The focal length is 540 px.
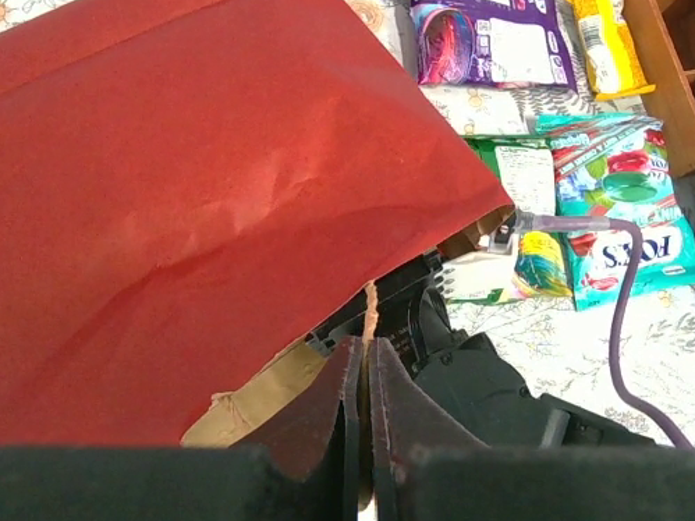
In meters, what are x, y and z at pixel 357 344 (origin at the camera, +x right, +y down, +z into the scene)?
(0.003, 0.021, 0.136)

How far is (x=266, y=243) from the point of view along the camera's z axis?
241mm

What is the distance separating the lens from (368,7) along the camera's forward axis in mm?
497

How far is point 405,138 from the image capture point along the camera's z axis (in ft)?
0.885

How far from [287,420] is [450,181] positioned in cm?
19.5

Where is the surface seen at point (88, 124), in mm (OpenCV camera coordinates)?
(-114, -60, 245)

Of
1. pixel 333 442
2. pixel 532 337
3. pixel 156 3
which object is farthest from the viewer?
pixel 532 337

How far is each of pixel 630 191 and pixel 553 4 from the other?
208mm

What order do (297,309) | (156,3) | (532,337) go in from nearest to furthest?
(297,309), (156,3), (532,337)

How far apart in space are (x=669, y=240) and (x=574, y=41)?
0.221 meters

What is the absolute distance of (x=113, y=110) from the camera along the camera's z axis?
24.9 cm

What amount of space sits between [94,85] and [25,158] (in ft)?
0.146

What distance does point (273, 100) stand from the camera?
0.263 meters

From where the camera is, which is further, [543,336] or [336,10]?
[543,336]

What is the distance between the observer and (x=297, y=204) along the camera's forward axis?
24.9 cm

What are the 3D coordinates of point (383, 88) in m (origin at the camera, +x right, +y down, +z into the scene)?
(0.019, -0.089, 0.282)

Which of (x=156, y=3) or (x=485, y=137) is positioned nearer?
(x=156, y=3)

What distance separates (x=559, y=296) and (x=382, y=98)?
26.5 centimetres

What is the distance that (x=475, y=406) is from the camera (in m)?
0.222

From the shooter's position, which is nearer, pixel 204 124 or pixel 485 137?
pixel 204 124

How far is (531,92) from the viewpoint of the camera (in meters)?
0.512

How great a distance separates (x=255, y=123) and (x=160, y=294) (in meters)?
0.091

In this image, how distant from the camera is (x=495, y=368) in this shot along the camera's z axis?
227mm
